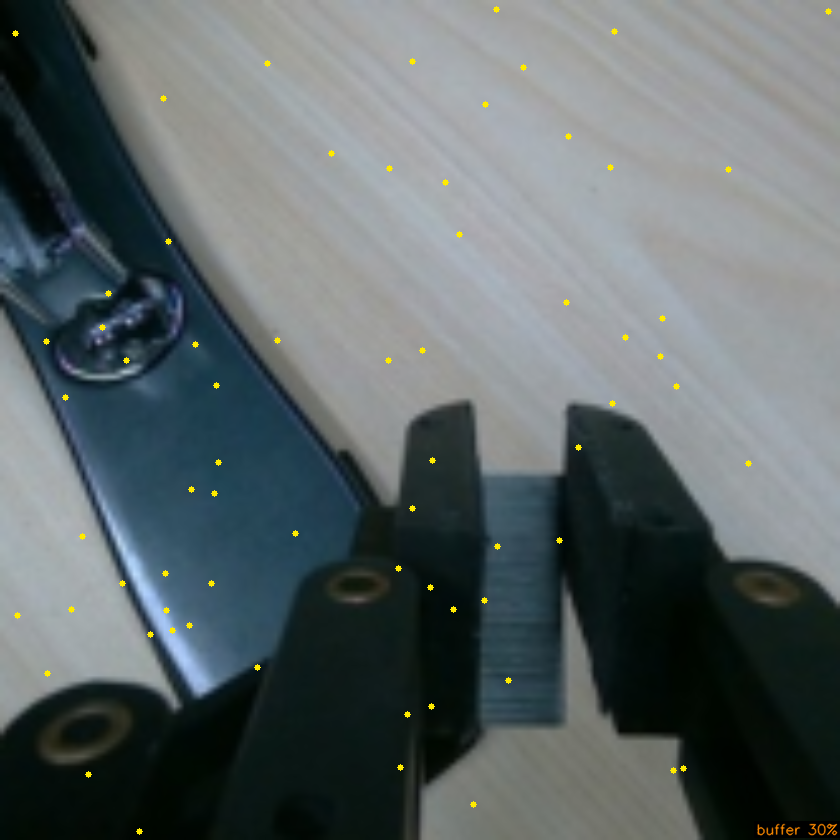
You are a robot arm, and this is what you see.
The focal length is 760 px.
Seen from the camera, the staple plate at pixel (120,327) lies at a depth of 156 millimeters.
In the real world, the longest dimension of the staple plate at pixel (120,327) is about 29 millimeters.
